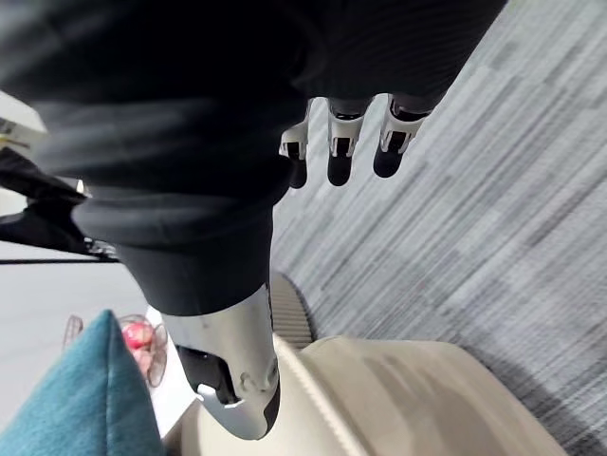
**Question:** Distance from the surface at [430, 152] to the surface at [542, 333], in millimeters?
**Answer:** 436mm.

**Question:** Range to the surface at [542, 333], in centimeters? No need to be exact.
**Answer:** 46cm.

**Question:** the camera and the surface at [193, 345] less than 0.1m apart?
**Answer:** Yep.

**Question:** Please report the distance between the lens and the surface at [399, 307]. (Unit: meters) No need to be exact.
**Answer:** 0.65m.

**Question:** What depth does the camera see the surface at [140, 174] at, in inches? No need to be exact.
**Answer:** 2in.

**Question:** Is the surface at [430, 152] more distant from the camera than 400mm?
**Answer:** Yep.

